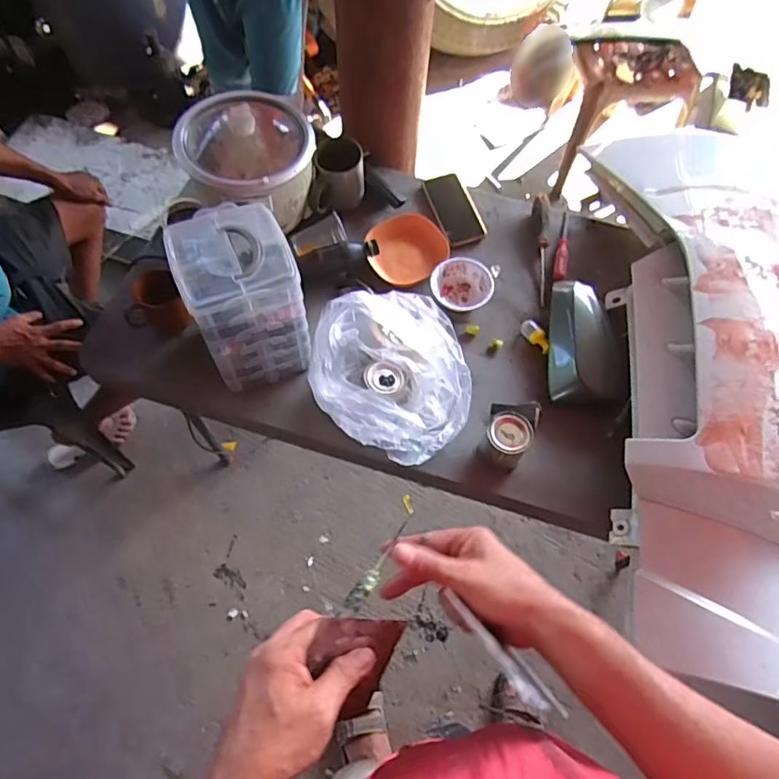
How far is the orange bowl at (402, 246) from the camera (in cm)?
101.2
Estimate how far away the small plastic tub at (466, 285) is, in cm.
97.8
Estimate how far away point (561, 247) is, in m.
1.012
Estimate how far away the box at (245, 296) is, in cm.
82.0
